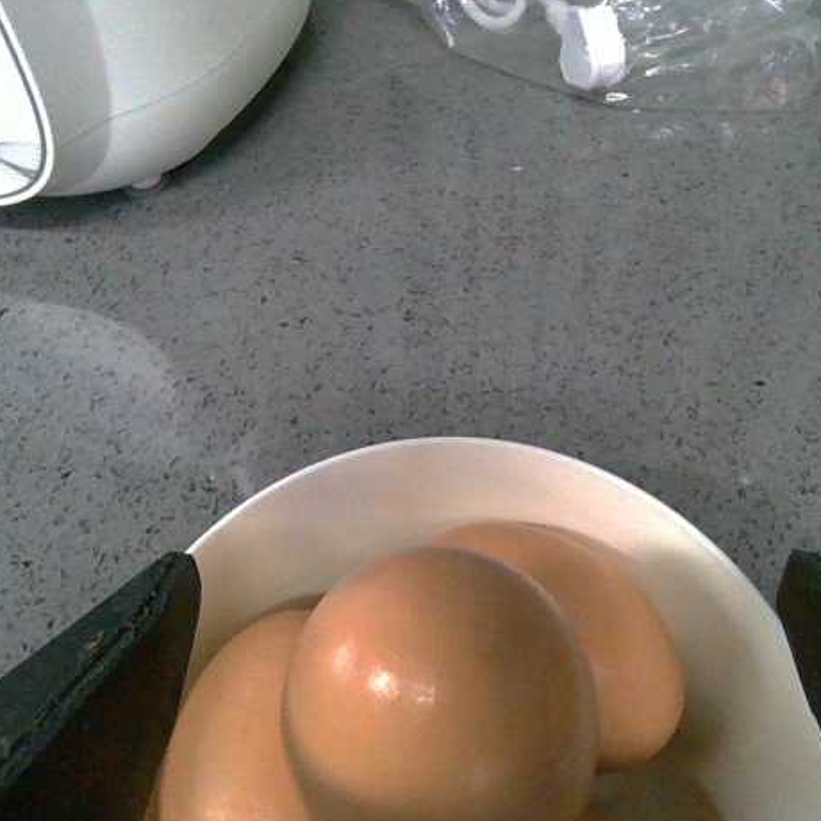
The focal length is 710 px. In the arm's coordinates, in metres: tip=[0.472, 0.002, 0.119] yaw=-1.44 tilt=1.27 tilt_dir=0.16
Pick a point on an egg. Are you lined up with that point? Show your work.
Egg: pixel (439, 698)
Going straight down, the gripper lands at: (475, 573)
Offset right in the picture ≈ -0.005 m
Offset up in the picture ≈ -0.021 m
Picture right, in the arm's axes = (cos(yaw), sin(yaw)) = (cos(-1.44), sin(-1.44)) = (0.130, -0.991)
Picture up, in the arm's axes = (-sin(yaw), cos(yaw)) = (0.991, 0.130)
Move = offset right × picture right + offset up × picture up = -0.005 × (0.130, -0.991) + (-0.021) × (0.991, 0.130) = (-0.021, 0.002) m
Goal = tip + move = (0.472, 0.002) + (-0.021, 0.002) = (0.451, 0.004) m
Length of the move = √((-0.021)² + 0.002²) = 0.021 m
Lined up (within 0.02 m)? 0.021 ≥ 0.02, so no
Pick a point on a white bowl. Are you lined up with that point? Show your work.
White bowl: pixel (748, 766)
Going straight down, the gripper lands at: (475, 573)
Offset right in the picture ≈ 0.041 m
Offset up in the picture ≈ -0.017 m
Picture right, in the arm's axes = (cos(yaw), sin(yaw)) = (cos(-1.44), sin(-1.44)) = (0.130, -0.991)
Picture up, in the arm's axes = (-sin(yaw), cos(yaw)) = (0.991, 0.130)
Move = offset right × picture right + offset up × picture up = 0.041 × (0.130, -0.991) + (-0.017) × (0.991, 0.130) = (-0.012, -0.043) m
Goal = tip + move = (0.472, 0.002) + (-0.012, -0.043) = (0.460, -0.041) m
Length of the move = √((-0.012)² + (-0.043)²) = 0.045 m
Lined up (within 0.02 m)? 0.045 ≥ 0.02, so no
